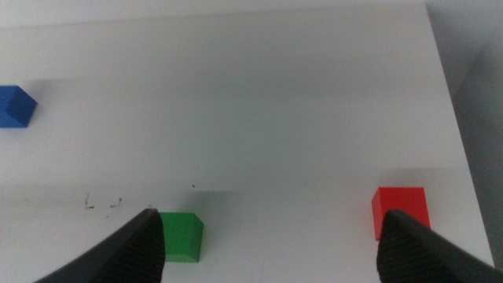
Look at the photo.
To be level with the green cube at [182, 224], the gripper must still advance 9.6 inches.
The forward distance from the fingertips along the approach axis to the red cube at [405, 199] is 9.7 inches.
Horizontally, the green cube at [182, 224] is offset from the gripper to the left.
